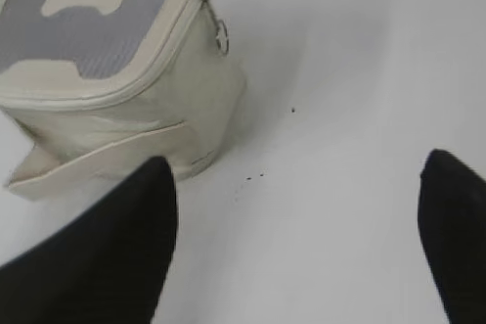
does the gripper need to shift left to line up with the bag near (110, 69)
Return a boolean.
True
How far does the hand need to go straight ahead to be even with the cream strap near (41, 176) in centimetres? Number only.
20.3
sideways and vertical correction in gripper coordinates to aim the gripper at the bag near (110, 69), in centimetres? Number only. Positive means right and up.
(-12.0, -4.4)
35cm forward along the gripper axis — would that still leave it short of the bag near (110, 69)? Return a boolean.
False
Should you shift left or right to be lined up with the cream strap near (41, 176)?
left
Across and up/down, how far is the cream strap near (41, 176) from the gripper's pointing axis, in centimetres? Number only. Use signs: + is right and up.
(-18.5, -13.0)
